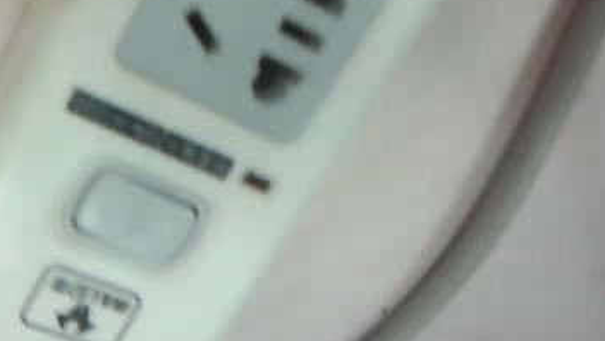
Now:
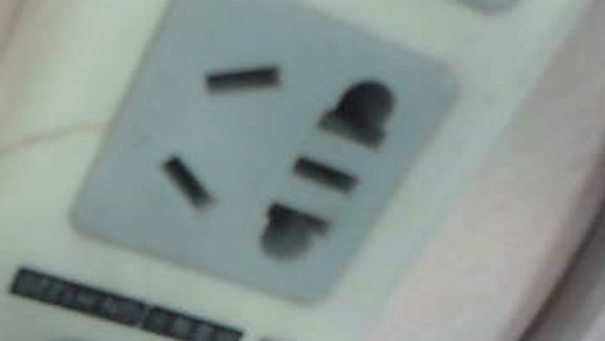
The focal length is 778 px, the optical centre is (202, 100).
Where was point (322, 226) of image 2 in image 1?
[297, 78]
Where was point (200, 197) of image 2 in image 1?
[210, 45]
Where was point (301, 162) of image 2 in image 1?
[285, 24]
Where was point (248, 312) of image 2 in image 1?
[239, 145]
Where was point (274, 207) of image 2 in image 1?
[263, 59]
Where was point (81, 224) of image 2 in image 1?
[123, 58]
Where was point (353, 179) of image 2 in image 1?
[321, 42]
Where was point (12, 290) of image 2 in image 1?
[68, 107]
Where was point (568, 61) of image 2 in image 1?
[490, 2]
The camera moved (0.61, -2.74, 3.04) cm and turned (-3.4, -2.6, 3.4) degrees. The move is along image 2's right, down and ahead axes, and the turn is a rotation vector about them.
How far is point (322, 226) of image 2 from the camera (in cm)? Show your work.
Match in image 1: (297, 78)
Lens distortion: small
Without the rotation = (297, 78) rotated by (3.4, 2.6, -3.4) degrees = (331, 25)
Parallax in y = 25 - 226 = -201 px
Pixels from centre = 25 - 100 = -75 px
Depth = (focal length * move down - pixels from centre * move ahead) / parallax = (778 * (-2.74) - (-75) * 3.04) / (-201) = (-2131.72 - (-228)) / (-201) = -1903.72 / (-201) = 9.5 cm
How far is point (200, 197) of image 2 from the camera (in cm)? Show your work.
Match in image 1: (210, 45)
Lens distortion: small
Without the rotation = (210, 45) rotated by (3.4, 2.6, -3.4) degrees = (241, -3)
Parallax in y = -3 - 197 = -200 px
Pixels from centre = -3 - 100 = -103 px
Depth = (focal length * move down - pixels from centre * move ahead) / parallax = (778 * (-2.74) - (-103) * 3.04) / (-200) = (-2131.72 - (-313.12)) / (-200) = -1818.6 / (-200) = 9.1 cm
